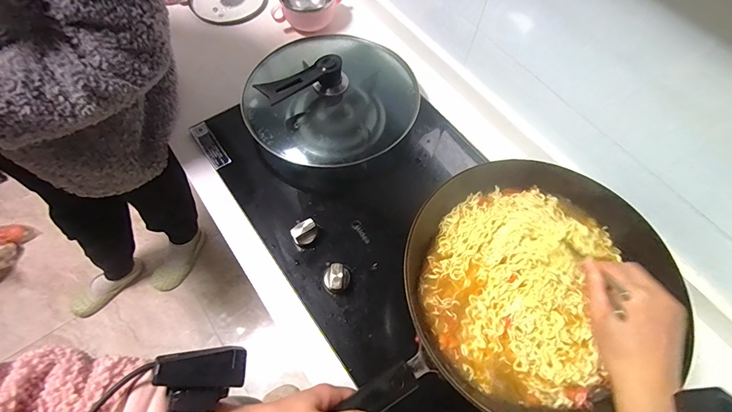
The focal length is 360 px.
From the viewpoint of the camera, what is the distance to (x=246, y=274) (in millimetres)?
1271

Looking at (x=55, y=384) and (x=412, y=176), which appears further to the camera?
(x=412, y=176)

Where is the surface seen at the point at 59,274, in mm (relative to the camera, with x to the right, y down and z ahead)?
(-1068, 240, 1266)

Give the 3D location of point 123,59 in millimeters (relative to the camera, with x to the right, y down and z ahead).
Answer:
(-318, -193, 477)

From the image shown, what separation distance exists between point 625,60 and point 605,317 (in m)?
0.340

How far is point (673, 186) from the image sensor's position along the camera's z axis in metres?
0.507

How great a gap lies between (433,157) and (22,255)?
1.461 meters

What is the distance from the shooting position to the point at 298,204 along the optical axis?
2.061ft

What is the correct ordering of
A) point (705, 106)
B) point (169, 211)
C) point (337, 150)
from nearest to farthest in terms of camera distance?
point (705, 106), point (337, 150), point (169, 211)

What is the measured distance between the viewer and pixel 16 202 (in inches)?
52.80

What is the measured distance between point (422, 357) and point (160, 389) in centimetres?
24.6

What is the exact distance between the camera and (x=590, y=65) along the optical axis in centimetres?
50.3

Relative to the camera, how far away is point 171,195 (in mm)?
969

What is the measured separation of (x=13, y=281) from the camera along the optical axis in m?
1.244

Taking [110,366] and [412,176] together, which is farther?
[412,176]

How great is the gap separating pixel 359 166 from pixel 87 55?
1.359 feet

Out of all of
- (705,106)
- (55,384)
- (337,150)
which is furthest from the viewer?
(337,150)

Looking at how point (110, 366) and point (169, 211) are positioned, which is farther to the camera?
point (169, 211)

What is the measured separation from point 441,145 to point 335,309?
1.165ft

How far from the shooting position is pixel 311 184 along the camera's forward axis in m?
0.654

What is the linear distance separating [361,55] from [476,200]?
0.387 metres

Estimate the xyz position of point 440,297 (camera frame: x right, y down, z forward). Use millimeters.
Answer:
(94, 116, 457)

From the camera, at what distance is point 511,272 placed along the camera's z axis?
18.26 inches
